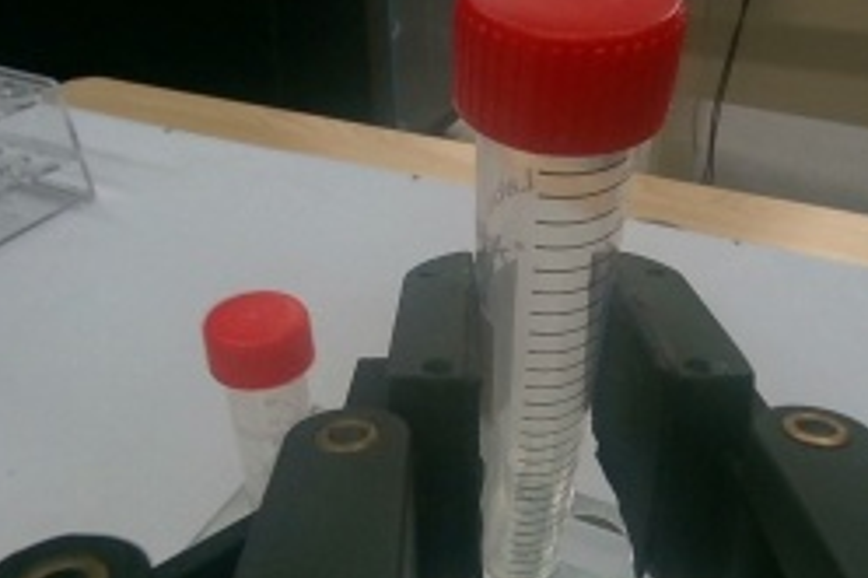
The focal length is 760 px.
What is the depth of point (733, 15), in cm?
141.3
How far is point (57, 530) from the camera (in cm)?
27.0
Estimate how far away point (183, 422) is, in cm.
31.4
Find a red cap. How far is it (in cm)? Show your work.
Position in the image: (257, 331)
Opposite edges: (204, 339), (309, 339)
Size in pixels = 309 - 204 = 105 px
Physical size: about 2.0 cm
Distance from the camera = focal length * physical size / size in pixels = 760 * 2.0 / 105 = 14.5 cm
